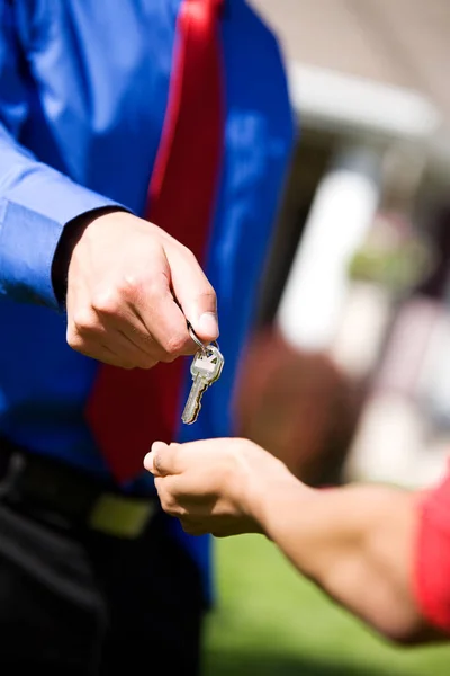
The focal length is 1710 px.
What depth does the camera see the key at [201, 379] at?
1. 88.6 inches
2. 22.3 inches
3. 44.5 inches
3
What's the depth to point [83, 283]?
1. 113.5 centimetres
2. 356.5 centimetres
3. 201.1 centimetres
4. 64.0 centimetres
1
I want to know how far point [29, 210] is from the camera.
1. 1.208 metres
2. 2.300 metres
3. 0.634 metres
1
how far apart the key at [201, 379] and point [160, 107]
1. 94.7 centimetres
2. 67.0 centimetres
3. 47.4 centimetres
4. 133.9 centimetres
3
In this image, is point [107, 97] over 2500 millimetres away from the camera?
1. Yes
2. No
2
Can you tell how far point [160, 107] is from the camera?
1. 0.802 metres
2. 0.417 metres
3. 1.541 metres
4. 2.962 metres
3
